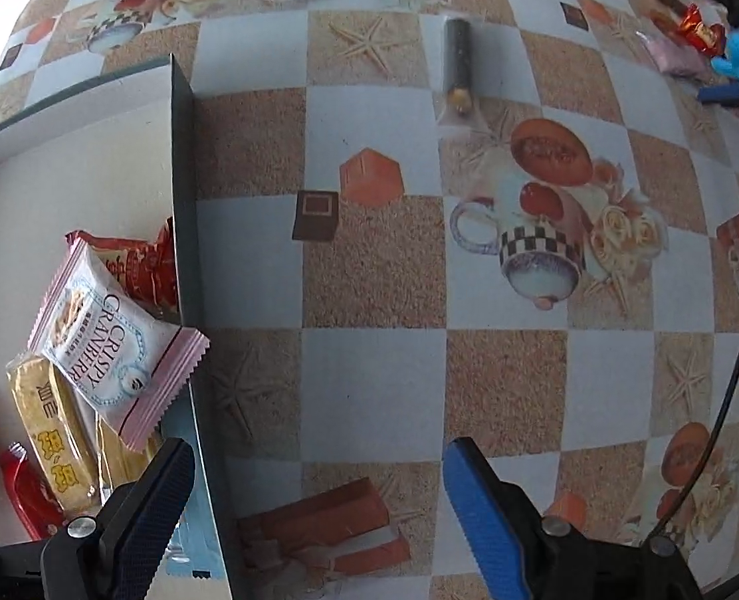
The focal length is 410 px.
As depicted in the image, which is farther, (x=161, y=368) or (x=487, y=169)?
(x=487, y=169)

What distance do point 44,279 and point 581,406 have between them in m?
0.31

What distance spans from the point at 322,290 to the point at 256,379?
5.4 centimetres

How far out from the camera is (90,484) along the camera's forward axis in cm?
15.4

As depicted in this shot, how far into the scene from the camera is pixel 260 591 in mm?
174

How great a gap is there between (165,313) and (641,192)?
28.1 cm

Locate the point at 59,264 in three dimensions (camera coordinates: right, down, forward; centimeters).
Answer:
(-17.3, -2.5, 18.3)

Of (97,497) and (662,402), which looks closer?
(97,497)

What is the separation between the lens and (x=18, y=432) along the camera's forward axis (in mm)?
168

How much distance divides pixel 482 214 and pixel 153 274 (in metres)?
0.16

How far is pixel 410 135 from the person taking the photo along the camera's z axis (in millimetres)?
207

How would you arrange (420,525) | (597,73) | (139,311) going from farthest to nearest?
1. (597,73)
2. (420,525)
3. (139,311)

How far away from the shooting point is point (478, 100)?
0.21m

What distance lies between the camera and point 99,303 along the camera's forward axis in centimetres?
13.8

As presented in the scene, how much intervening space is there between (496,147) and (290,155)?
11.2 cm

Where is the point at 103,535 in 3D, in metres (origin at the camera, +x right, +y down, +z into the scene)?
(-0.051, 0.045, 0.057)

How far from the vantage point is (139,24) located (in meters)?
0.20

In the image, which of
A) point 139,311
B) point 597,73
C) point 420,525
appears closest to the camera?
point 139,311

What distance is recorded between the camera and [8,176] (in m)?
0.18

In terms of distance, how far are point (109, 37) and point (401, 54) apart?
0.667 ft

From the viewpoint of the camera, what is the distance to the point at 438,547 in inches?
7.25

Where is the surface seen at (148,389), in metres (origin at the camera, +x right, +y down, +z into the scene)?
(-0.086, 0.034, 0.140)

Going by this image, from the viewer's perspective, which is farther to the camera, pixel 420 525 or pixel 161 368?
pixel 420 525
